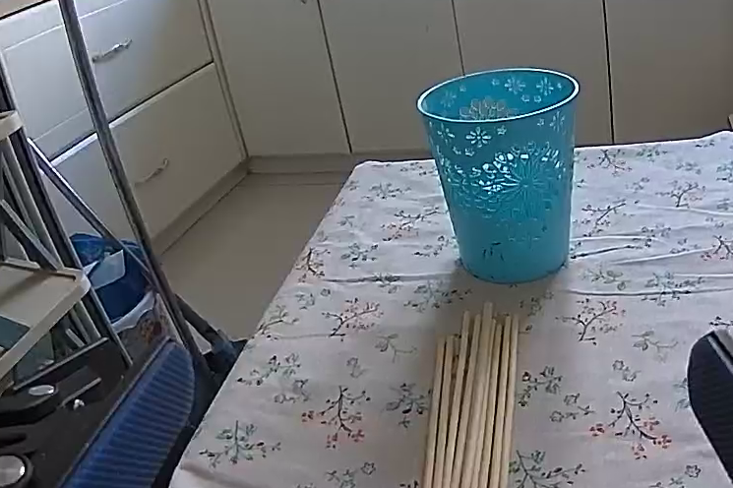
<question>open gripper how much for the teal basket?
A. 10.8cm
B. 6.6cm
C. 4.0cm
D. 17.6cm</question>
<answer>A. 10.8cm</answer>
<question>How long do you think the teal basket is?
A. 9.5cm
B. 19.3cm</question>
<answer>B. 19.3cm</answer>
